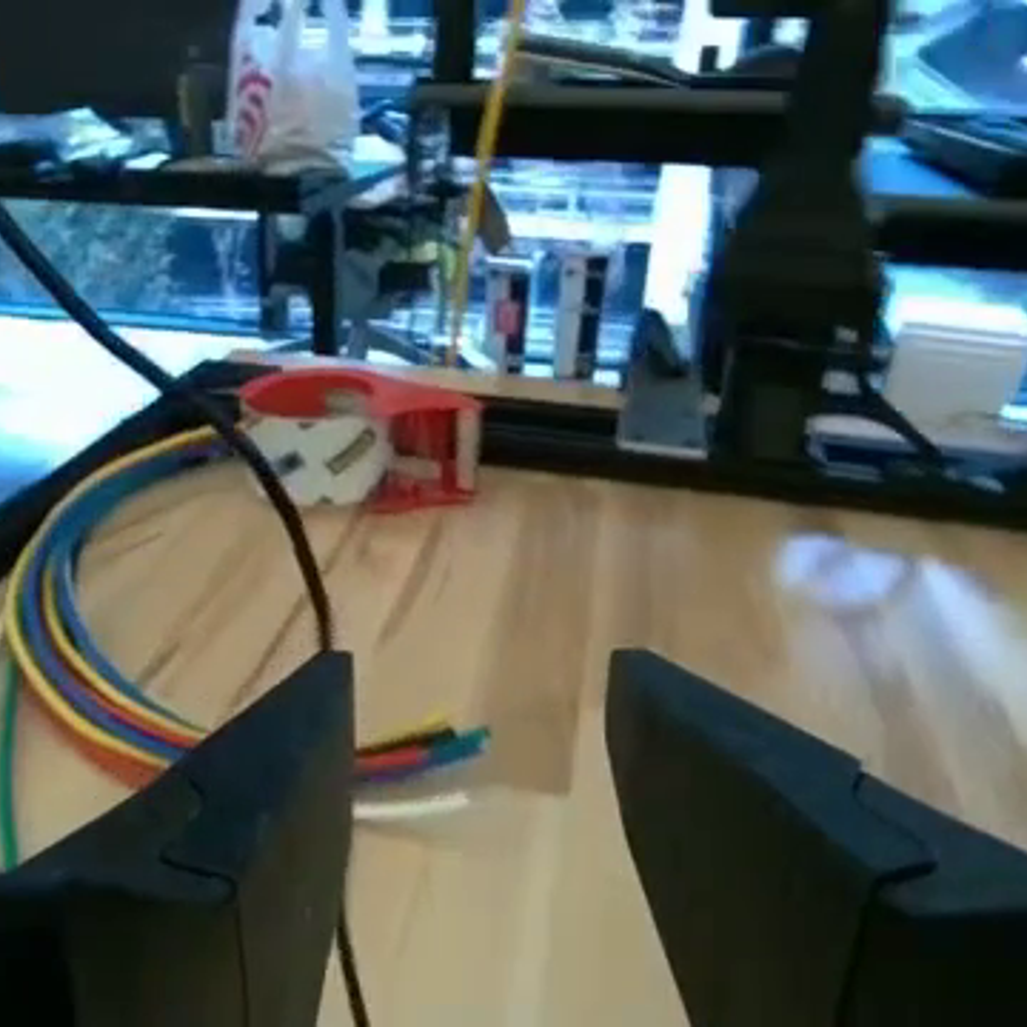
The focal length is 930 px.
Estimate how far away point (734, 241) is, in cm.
48.2
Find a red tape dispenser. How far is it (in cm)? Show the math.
Pixel: (366, 437)
Endpoints: (248, 427), (478, 452)
Size in pixels = sqrt((478 - 248)^2 + (452 - 427)^2) = 231 px
Real size: about 12.8 cm
Distance from the camera = focal length * real size / size in pixels = 930 * 12.8 / 231 = 51.5 cm
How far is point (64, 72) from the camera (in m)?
3.045
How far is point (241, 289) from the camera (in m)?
3.461
